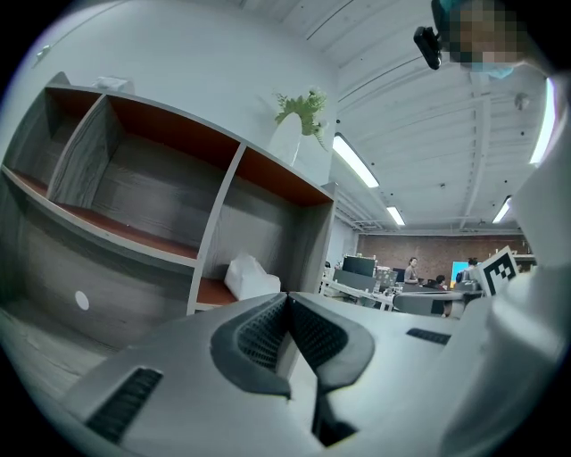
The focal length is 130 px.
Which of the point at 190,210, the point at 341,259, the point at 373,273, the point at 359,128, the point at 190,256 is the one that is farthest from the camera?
the point at 341,259

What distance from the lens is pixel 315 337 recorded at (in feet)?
0.229

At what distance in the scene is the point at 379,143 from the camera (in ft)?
4.987

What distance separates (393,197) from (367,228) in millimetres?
1934

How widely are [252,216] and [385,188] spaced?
125.15 inches

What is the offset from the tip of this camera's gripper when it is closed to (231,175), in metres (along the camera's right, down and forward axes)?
(-0.093, -0.137, 0.084)

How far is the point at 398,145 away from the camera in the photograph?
1415 millimetres

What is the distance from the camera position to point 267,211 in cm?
36.8

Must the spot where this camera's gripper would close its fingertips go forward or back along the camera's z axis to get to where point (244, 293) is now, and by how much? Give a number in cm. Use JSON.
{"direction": "forward", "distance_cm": 11.9}

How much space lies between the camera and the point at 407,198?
96.19 inches

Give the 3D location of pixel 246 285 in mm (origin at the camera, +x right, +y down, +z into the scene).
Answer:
(-73, 106, 235)

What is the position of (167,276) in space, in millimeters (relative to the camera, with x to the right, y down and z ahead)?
(-259, 104, 229)

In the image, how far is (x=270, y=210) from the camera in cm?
37.3

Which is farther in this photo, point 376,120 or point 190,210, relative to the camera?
point 376,120

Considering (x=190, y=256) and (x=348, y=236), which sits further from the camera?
(x=348, y=236)

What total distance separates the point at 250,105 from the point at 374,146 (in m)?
2.096

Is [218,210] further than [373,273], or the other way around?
[373,273]

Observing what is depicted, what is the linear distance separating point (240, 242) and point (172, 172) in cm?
23.1

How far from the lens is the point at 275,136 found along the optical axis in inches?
11.51

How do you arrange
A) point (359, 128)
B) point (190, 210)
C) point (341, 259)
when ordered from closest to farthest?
point (190, 210)
point (359, 128)
point (341, 259)

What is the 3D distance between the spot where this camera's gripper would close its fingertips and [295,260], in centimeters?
27.8

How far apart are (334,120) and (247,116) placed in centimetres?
51.3

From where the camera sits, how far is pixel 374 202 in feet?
10.066

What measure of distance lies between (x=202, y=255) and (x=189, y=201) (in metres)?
0.167

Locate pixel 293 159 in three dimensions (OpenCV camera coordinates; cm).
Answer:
(1.9, -16.5, 30.0)

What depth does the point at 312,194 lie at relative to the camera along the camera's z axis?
32.6 centimetres

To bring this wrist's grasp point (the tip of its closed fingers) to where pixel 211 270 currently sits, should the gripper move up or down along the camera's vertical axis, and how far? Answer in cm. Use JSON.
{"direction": "down", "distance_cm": 4.5}
